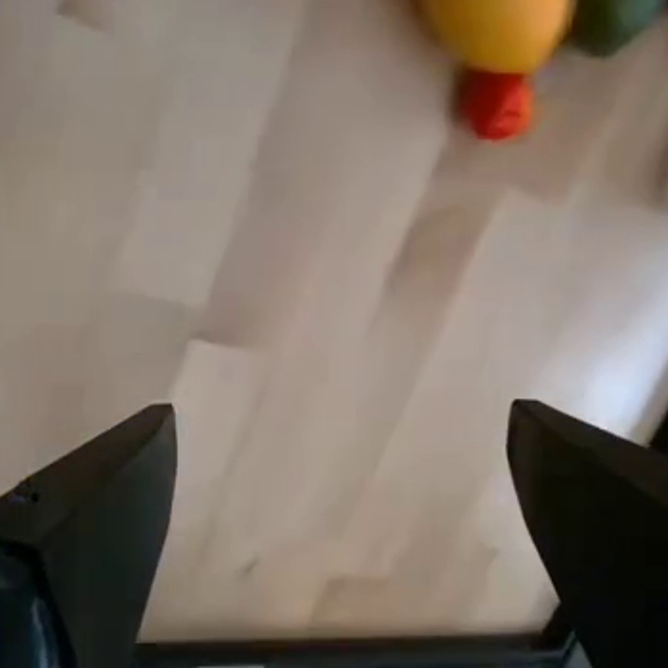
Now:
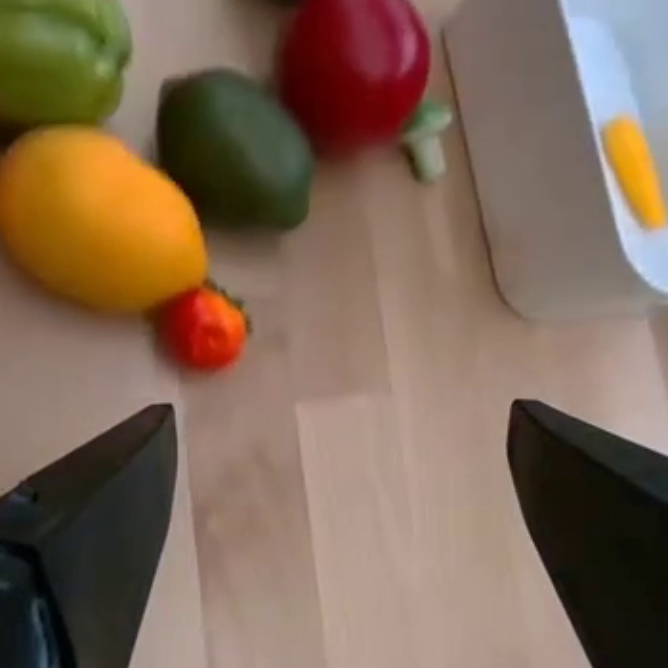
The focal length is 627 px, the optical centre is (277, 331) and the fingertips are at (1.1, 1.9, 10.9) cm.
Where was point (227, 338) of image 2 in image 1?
[518, 125]
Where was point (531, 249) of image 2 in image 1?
out of view
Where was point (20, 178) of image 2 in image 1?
out of view
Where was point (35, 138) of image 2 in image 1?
out of view
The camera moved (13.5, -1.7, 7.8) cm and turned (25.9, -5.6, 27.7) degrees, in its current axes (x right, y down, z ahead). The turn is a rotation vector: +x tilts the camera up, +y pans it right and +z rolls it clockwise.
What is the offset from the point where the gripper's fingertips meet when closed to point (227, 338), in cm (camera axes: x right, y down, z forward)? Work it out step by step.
In image 1: (518, 125)
Lens distortion: small
Without the rotation = (518, 125) rotated by (-25.9, 5.6, -27.7) degrees = (513, 305)
Parallax in x = 513 − 227 = 286 px
Pixels from centre = 513 − 277 = 236 px
Depth = (focal length × move right − pixels from centre × move ahead) ÷ parallax = (627 × 13.5 − 236 × 7.8) ÷ 286 = (8464.5 − 1840.8) ÷ 286 = 6623.7 ÷ 286 = 23.2 cm
Right of the camera = (x − centre x) × depth ÷ focal length = (227 − 277) × 23.2 ÷ 627 = -1.9 cm
Down from the camera = (y − centre y) × depth ÷ focal length = (338 − 331) × 23.2 ÷ 627 = 0.3 cm
From the fingertips = (right, down, depth) − fingertips = (-1.9, 0.3, 23.2) − (1.1, 1.9, 10.9) = (-3.0, -1.6, 12.3) cm
Would closing now pinch that exact spot? no
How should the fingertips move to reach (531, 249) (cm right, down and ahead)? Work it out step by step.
In image 1: out of view, so can't triangulate
Depth ≈ 28.4 cm
Right of the camera = (x − centre x) × depth ÷ focal length = (531 − 277) × 28.4 ÷ 627 = 11.5 cm
Down from the camera = (y − centre y) × depth ÷ focal length = (249 − 331) × 28.4 ÷ 627 = -3.7 cm
From the fingertips = (right, down, depth) − fingertips = (11.5, -3.7, 28.4) − (1.1, 1.9, 10.9) = (10.4, -5.6, 17.5) cm
Would closing now pinch that exact spot? no
